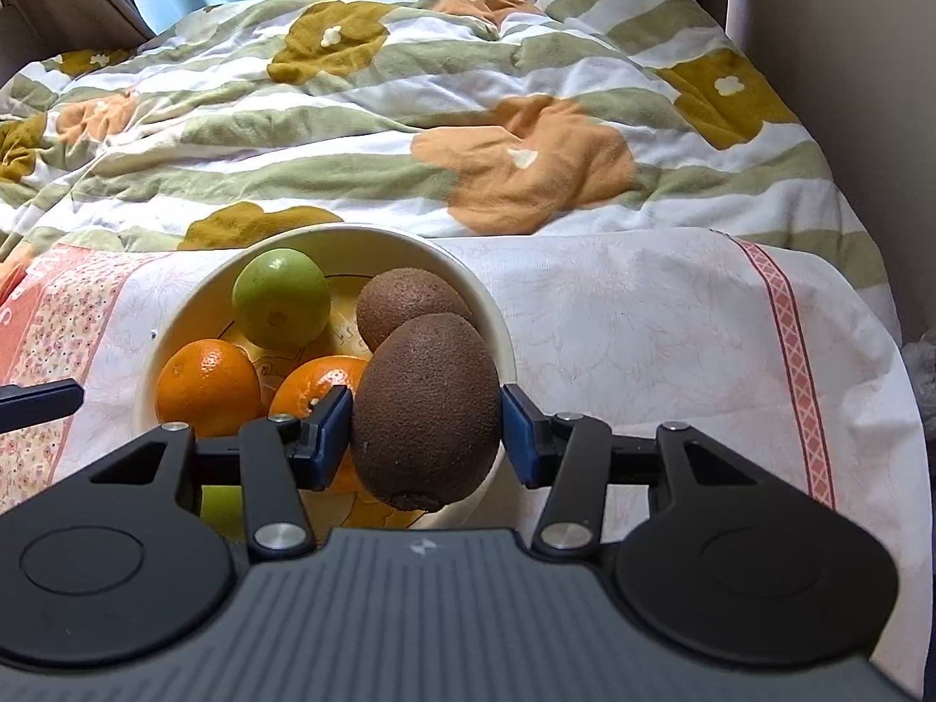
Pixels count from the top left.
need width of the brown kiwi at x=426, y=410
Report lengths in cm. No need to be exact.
4cm
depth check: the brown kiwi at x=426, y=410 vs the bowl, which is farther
the bowl
